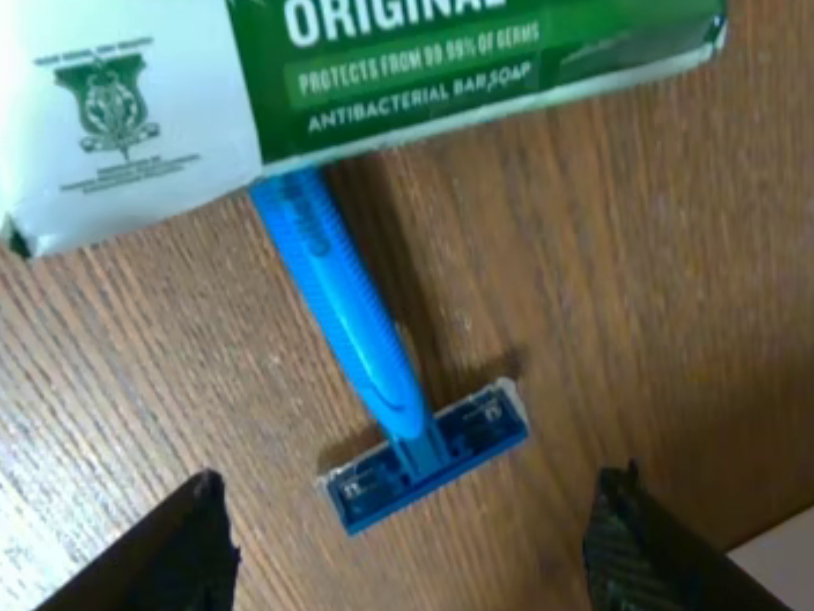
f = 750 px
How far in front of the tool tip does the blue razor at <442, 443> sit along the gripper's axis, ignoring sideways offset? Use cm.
3.8cm
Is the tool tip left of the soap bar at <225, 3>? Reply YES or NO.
NO
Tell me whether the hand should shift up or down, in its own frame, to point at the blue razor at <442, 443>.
down
